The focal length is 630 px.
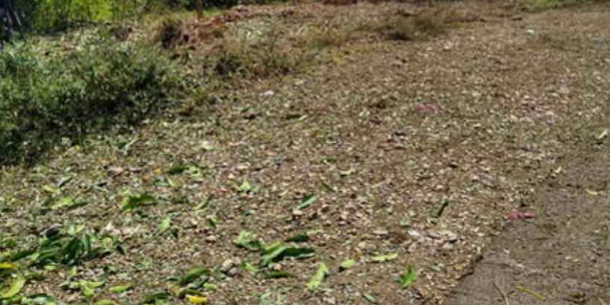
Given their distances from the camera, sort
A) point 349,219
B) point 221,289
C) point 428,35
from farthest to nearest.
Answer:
point 428,35 → point 349,219 → point 221,289

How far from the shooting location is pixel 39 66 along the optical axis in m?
4.65

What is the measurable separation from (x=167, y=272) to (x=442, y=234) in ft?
4.32

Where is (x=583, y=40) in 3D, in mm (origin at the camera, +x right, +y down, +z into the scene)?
(2816, -1134, 6427)

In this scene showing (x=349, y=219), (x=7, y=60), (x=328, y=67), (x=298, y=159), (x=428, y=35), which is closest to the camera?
(x=349, y=219)

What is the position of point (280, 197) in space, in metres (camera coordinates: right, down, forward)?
(-0.13, 0.25, 3.48)

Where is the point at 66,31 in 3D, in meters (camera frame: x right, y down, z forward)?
(-3.05, -1.55, 7.97)

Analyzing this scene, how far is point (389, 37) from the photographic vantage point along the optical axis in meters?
6.59

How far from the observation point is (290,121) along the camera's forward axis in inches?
178

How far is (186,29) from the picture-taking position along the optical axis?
20.0ft

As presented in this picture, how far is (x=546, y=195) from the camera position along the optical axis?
352 cm

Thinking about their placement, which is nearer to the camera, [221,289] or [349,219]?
[221,289]

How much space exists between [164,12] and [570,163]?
592 cm

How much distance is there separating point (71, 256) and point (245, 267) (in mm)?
823

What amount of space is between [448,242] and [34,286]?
74.3 inches

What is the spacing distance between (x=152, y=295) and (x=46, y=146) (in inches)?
77.5

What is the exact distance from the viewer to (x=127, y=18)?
7879mm

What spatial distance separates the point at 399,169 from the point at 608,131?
5.40 ft

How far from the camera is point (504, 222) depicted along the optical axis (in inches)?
128

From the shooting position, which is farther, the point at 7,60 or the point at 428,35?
the point at 428,35

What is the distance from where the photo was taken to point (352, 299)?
2.61 m

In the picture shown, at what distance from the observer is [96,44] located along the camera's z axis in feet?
16.4
